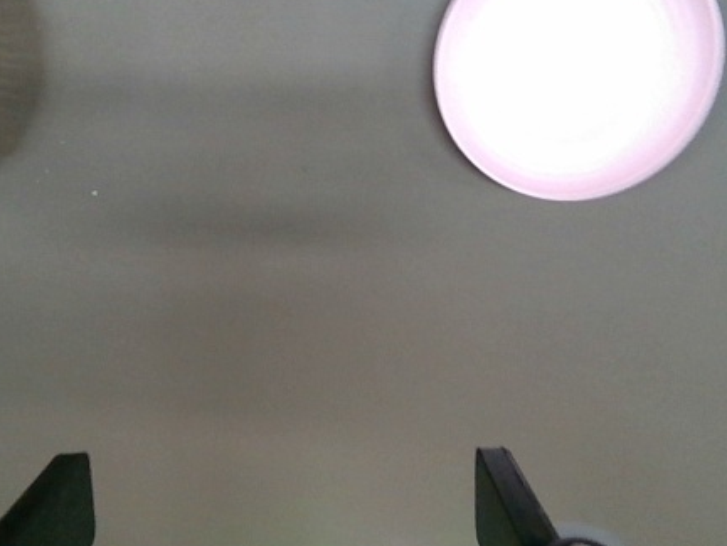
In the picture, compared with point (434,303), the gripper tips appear lower.
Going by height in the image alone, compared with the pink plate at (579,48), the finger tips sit lower.
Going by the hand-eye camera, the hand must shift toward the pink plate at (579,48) up.
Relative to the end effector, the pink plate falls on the right.
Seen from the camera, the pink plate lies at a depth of 18.6 inches.
